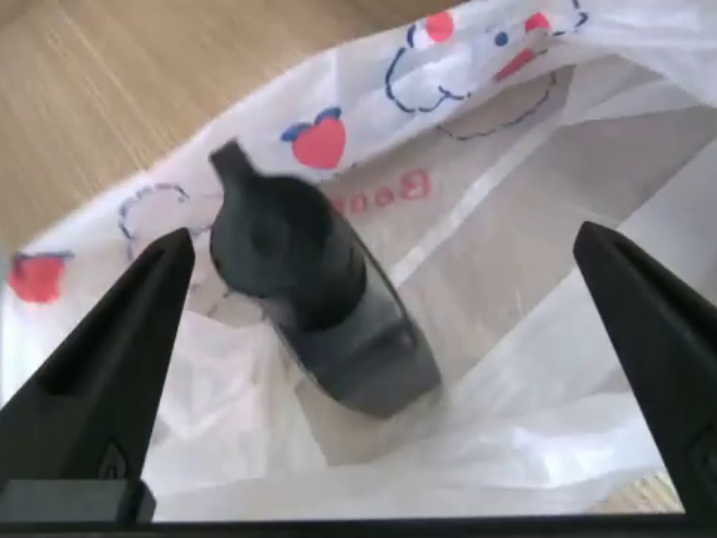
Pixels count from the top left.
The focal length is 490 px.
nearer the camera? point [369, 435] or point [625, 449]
point [625, 449]
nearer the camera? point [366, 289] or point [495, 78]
point [366, 289]
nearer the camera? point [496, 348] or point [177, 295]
point [177, 295]
